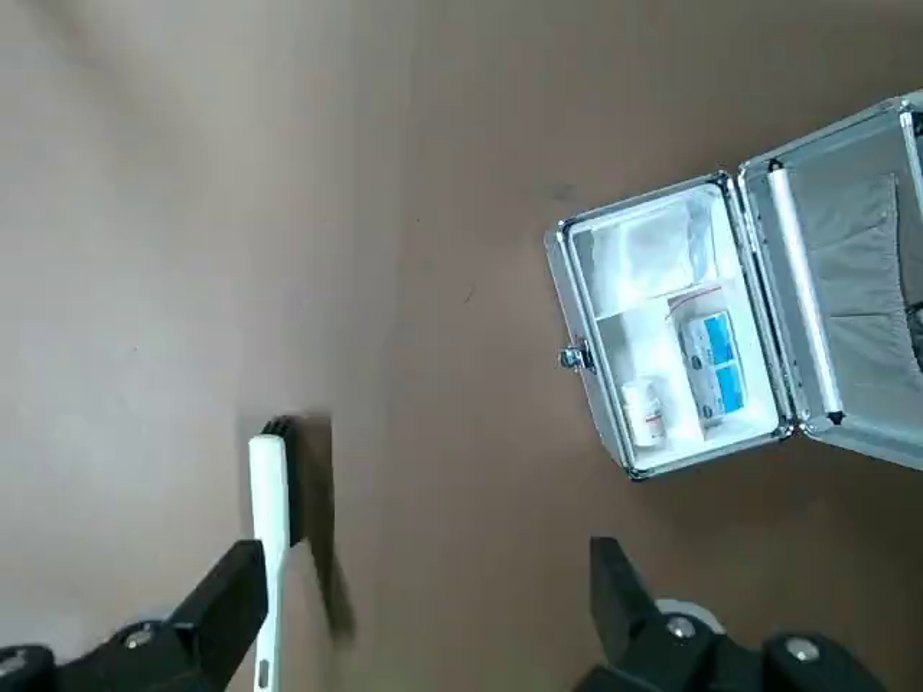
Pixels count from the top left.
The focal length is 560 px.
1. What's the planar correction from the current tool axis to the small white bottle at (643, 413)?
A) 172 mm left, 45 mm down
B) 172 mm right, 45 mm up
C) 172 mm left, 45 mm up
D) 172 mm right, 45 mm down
D
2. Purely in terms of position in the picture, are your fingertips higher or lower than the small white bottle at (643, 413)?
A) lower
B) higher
A
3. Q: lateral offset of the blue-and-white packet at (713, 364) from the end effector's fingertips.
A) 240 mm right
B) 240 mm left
A
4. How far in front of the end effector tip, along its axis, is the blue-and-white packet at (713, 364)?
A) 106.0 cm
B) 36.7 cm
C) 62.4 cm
B
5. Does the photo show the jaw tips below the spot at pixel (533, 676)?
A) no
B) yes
A
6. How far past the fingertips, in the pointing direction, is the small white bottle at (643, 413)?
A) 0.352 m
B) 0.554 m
A
